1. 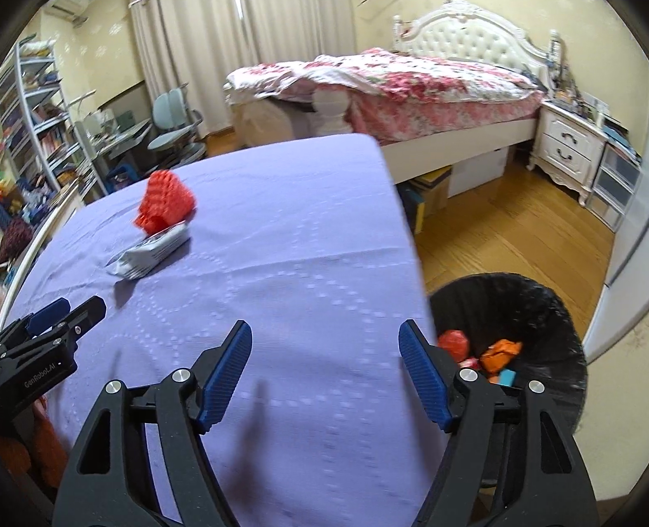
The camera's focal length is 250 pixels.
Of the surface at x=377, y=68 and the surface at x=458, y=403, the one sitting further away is the surface at x=377, y=68.
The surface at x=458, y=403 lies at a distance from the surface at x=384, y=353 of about 65mm.
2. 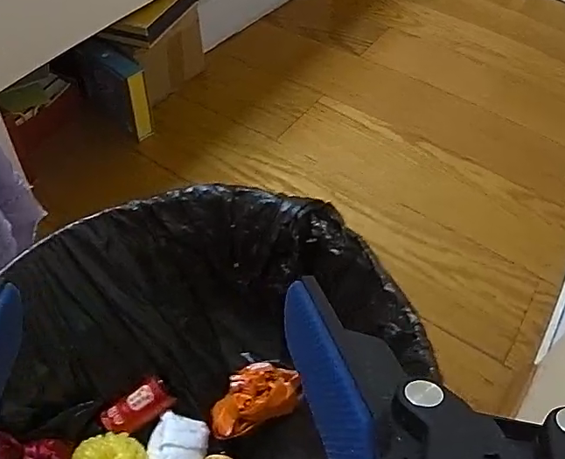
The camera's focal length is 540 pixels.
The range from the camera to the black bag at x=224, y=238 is 343mm.
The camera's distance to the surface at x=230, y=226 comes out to 341mm.
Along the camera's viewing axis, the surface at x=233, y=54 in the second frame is 1245mm out.
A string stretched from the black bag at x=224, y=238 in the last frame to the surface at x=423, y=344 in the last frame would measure 143mm.
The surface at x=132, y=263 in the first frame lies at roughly 188mm from the camera.
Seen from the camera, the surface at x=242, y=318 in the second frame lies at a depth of 361mm.
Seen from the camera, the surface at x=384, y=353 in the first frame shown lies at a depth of 125mm.
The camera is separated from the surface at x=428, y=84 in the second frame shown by 1205mm.
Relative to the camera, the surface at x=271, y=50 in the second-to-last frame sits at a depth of 2010mm.
